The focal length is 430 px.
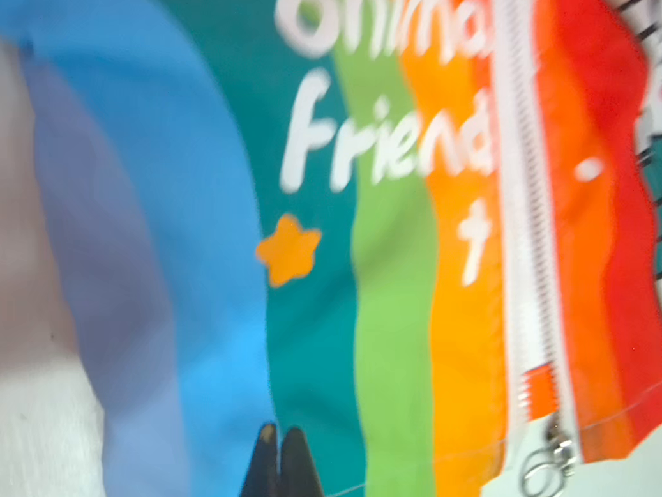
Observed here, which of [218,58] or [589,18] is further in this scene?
[589,18]

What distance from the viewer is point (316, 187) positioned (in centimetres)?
15.4

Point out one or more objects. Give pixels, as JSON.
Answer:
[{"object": "zipper ring", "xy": [548, 457]}]

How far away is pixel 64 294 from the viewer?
5.15 inches

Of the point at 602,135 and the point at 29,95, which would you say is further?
the point at 602,135

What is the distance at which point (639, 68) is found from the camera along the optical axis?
22.8 cm

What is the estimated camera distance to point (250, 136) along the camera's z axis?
0.14m

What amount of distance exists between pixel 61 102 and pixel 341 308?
114 mm

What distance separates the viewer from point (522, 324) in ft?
0.69

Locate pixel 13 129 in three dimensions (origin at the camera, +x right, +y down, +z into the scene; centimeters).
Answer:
(-9.7, -3.4, 11.6)

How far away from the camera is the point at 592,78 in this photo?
215 millimetres

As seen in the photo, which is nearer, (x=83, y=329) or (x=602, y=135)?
(x=83, y=329)

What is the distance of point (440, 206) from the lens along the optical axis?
18.2cm

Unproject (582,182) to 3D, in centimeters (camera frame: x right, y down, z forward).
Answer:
(11.6, -3.1, 21.8)

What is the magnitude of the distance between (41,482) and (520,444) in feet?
0.66

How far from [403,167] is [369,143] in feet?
0.06

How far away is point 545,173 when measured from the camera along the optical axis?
0.21 m

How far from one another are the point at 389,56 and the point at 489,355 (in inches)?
5.06
